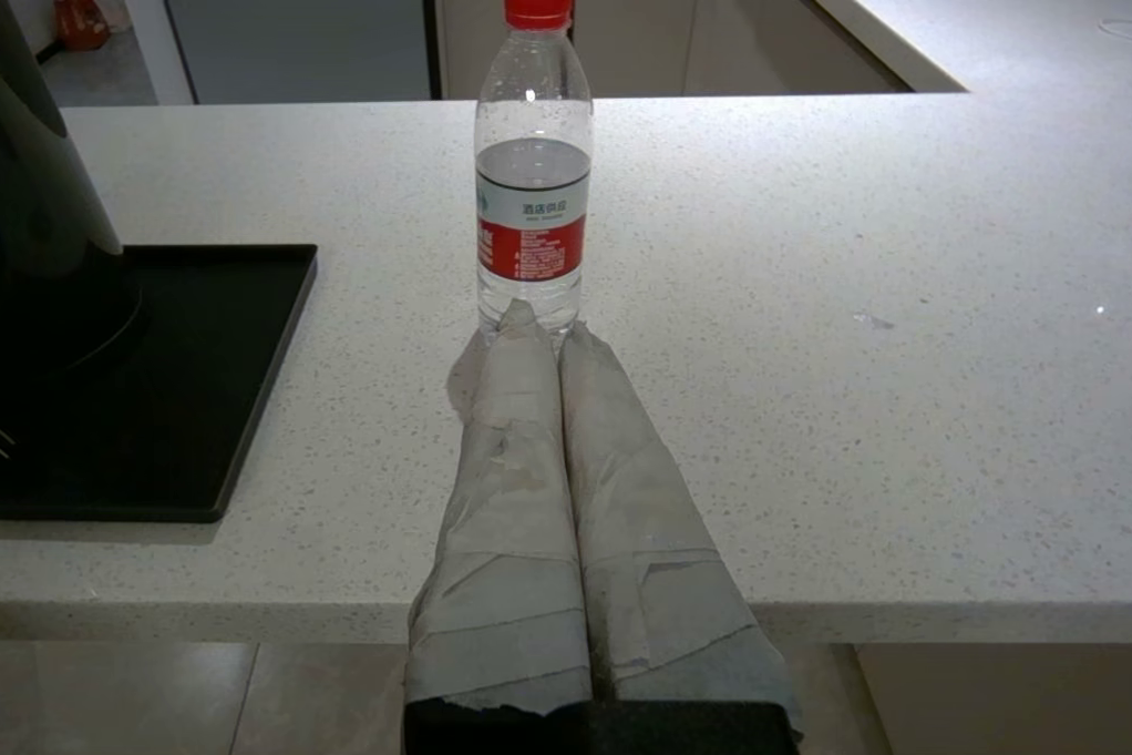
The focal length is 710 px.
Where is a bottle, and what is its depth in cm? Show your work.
Location: (537, 106)
Endpoints: (476, 167), (589, 167)
Apparent size = 589 − 476 = 113 px
Physical size ≈ 5.9 cm
Distance = focal length × physical size ÷ apparent size = 710 × 5.9 ÷ 113 = 37.1 cm
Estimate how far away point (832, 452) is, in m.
0.381
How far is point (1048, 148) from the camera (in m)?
0.637
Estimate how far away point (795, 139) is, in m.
0.654
